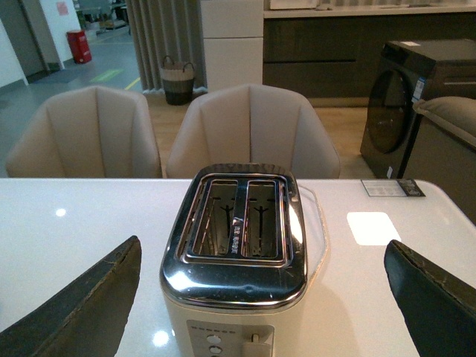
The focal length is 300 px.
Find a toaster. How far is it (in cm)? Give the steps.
Position in the image: (233, 268)
Edge pixels: (162, 260), (306, 260)
Size in the image = 306 - 162 = 144 px
Real size ≈ 15.0 cm
Depth = focal length · real size / size in the image = 300 · 15.0 / 144 = 31.2 cm
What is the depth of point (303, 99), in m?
0.895
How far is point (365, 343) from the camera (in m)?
0.417
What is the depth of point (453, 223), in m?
0.634
